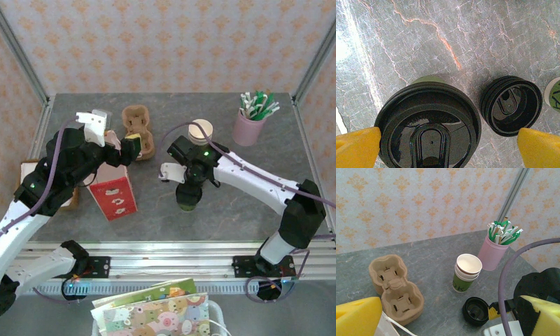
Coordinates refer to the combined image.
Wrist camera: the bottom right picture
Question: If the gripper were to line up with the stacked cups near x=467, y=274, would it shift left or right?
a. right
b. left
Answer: a

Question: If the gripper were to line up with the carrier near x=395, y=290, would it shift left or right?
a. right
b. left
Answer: b

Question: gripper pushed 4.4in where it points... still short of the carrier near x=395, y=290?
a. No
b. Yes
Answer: b

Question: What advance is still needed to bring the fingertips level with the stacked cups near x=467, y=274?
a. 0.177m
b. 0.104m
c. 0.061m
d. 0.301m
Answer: d

